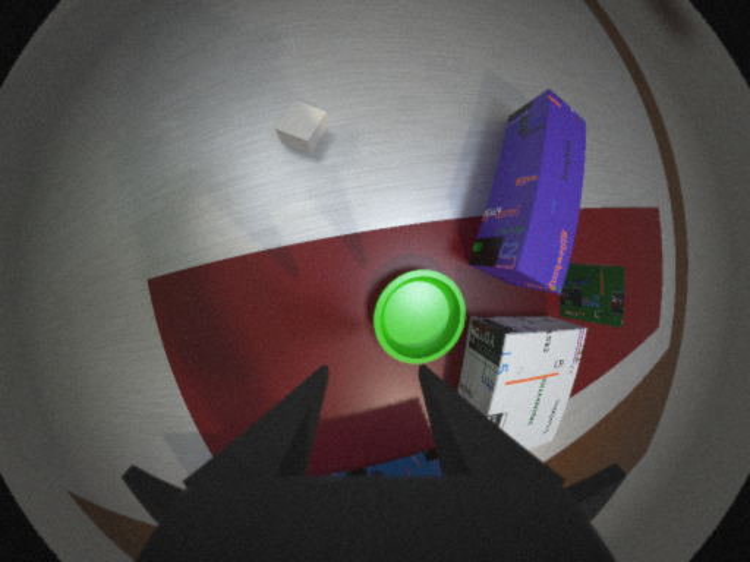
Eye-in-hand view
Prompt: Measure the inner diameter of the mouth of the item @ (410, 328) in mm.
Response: 54

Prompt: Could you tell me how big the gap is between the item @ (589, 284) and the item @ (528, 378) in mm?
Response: 16

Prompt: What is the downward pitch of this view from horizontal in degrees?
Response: 79

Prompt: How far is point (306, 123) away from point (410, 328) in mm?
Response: 143

